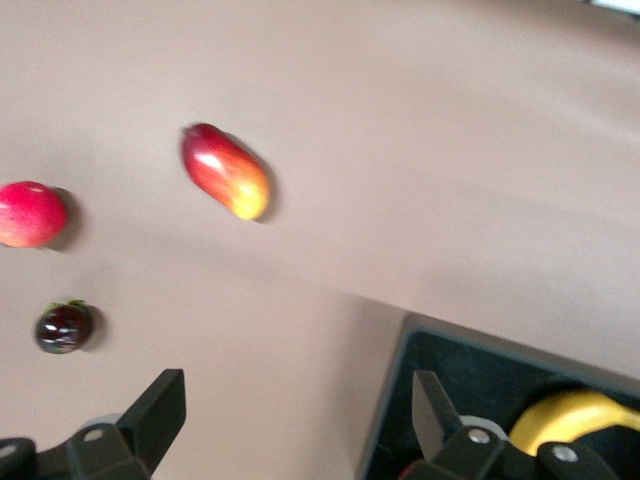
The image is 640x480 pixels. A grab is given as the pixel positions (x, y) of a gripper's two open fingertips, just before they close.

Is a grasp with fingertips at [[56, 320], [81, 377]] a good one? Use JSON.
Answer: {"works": false, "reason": "finger_hits_object"}

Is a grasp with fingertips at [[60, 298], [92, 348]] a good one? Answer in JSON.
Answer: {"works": true}

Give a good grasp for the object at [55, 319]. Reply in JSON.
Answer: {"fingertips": [[61, 297], [81, 356]]}

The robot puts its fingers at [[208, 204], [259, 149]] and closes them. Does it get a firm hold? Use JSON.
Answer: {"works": true}

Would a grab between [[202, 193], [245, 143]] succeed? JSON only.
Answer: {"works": true}

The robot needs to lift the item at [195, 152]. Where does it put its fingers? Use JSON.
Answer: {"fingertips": [[203, 200], [248, 141]]}

